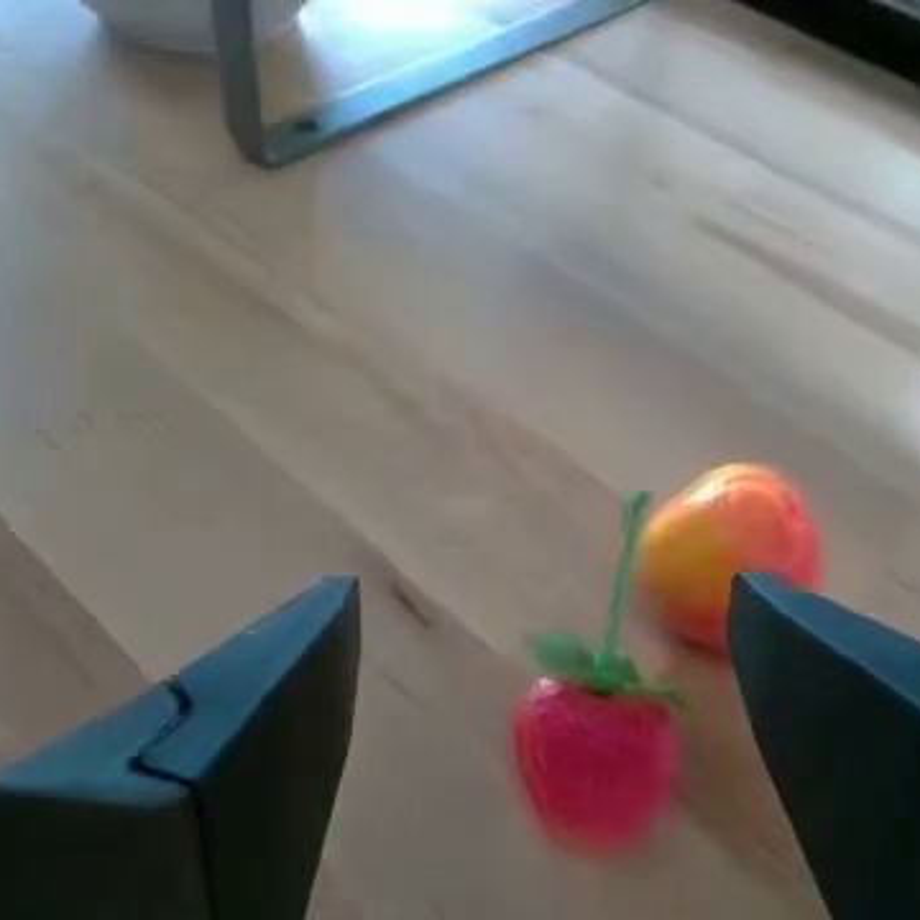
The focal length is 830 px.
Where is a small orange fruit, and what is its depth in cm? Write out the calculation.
Location: (734, 548)
Edges: (657, 607), (804, 496)
Apparent size = √((804 - 657)² + (607 - 496)²) = 184 px
True size ≈ 3.1 cm
Depth = focal length · true size / apparent size = 830 · 3.1 / 184 = 14.0 cm
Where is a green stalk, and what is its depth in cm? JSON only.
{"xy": [619, 594], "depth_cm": 15.3}
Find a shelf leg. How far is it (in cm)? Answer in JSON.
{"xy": [249, 106], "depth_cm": 21.6}
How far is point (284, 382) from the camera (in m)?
0.18
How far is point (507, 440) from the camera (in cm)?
17.5
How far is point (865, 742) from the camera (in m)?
0.08
